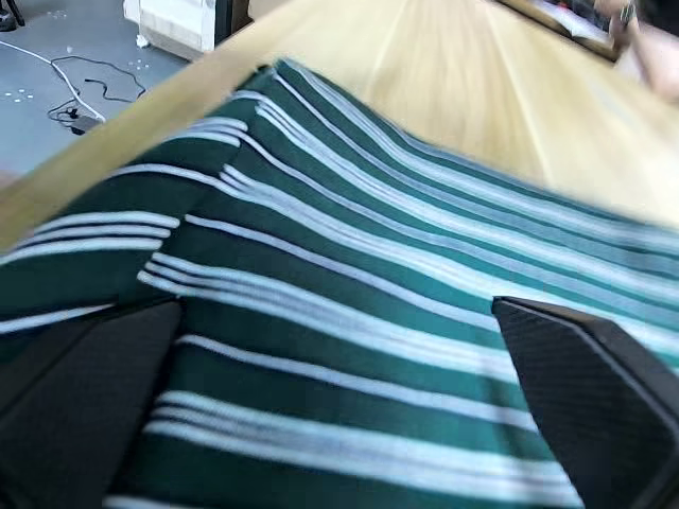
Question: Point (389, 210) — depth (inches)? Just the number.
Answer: 5.7

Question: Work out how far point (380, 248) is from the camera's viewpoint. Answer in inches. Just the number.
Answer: 5.0

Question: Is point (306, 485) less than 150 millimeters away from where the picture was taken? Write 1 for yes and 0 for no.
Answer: 1

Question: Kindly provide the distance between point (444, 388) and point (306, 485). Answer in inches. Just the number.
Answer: 1.9

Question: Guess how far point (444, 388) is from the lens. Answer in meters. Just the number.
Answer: 0.101

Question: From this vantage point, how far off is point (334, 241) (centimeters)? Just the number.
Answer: 12.1

